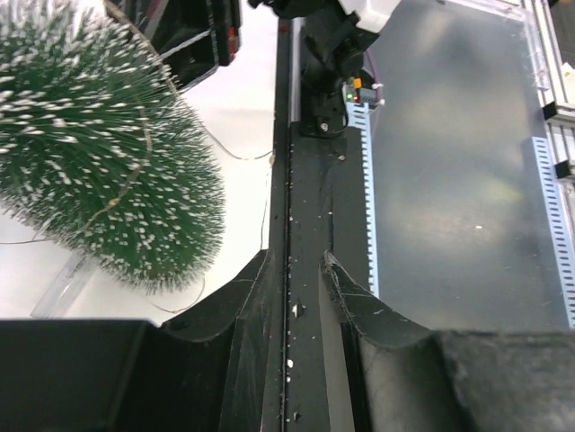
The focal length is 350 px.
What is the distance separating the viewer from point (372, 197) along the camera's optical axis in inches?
20.72

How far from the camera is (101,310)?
0.390m

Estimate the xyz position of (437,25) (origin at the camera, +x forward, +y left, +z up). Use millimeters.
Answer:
(675, -282, 370)

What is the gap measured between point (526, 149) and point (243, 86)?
0.528 m

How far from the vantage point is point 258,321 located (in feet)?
0.327

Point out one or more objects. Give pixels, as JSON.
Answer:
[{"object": "thin wire", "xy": [148, 140]}]

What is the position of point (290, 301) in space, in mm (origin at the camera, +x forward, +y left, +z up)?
(452, 2, -109)

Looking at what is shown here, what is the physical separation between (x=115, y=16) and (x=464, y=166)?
0.572 metres

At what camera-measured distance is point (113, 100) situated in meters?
0.174

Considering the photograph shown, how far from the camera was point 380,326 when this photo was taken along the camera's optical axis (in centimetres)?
7.3

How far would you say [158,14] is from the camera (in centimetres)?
17.6

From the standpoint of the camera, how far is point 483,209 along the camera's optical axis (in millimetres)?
581

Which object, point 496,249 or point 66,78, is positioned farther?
point 496,249

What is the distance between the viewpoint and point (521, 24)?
74.9 centimetres

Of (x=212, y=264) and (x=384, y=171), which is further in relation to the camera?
(x=384, y=171)

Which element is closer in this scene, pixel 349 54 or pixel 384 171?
pixel 349 54

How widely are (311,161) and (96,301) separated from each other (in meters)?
0.327

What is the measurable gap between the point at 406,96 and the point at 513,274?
0.343m
